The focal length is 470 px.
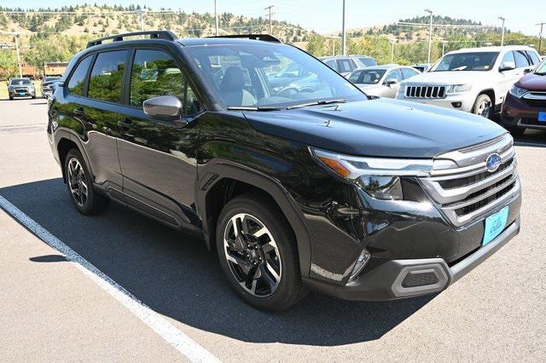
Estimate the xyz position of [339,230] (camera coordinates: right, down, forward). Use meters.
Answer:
(0.35, 0.26, 2.45)

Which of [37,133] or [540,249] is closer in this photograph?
[540,249]

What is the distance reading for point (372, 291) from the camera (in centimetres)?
249

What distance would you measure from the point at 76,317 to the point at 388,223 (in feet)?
7.02

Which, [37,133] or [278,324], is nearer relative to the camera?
[278,324]

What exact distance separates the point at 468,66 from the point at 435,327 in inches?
366

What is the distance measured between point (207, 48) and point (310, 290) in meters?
2.05

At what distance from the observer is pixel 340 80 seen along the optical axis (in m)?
4.21

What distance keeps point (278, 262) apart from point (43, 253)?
2.51m

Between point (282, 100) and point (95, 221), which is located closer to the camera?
point (282, 100)

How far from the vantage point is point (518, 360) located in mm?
2541

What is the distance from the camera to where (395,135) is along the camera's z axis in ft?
8.66

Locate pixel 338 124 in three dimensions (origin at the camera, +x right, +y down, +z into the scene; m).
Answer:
(0.39, -0.34, 2.81)

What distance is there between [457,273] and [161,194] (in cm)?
223

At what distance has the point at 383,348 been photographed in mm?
2705

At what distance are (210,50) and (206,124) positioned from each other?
0.80 m

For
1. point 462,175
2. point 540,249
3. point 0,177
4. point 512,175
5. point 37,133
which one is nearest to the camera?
point 462,175

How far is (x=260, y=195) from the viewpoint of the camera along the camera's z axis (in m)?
2.93

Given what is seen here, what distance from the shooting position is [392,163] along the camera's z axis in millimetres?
2439

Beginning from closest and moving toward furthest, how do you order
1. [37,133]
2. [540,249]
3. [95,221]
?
1. [540,249]
2. [95,221]
3. [37,133]

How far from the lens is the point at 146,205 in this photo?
12.9ft

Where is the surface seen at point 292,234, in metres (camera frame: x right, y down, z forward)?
(0.11, 0.31, 2.77)

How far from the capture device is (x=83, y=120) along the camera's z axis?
15.4 feet
